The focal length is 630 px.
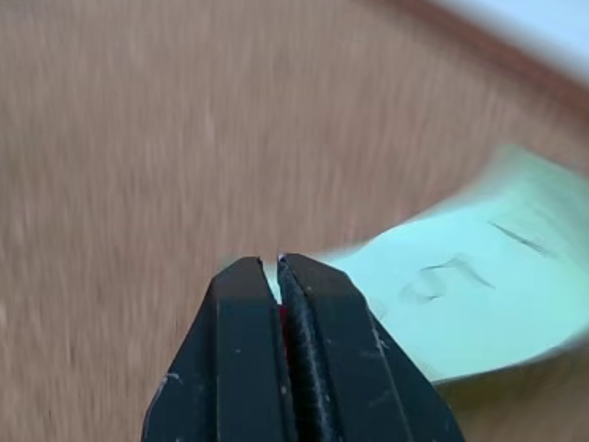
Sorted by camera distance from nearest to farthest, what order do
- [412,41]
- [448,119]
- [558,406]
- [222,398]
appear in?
[222,398] < [558,406] < [448,119] < [412,41]

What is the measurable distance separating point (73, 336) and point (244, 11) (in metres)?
0.140

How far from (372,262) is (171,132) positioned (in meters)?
0.077

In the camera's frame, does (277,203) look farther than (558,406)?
Yes

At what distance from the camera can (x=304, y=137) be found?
174 mm

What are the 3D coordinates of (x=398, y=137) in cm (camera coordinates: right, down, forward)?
(2.7, -2.2, 17.1)

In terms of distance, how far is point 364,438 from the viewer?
6.2 centimetres

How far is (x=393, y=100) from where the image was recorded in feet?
0.597

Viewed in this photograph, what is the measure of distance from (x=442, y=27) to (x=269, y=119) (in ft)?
0.220

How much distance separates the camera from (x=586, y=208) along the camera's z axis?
14.4 cm

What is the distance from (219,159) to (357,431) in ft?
0.381

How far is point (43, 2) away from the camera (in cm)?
24.3

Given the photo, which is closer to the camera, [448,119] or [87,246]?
[87,246]

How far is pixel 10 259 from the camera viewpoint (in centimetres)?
14.8

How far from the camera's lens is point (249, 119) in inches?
7.09

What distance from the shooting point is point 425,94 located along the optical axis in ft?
0.601

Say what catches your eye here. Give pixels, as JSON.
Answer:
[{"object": "pushpin", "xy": [274, 290]}]

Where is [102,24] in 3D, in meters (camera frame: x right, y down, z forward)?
(-0.072, -0.074, 0.226)
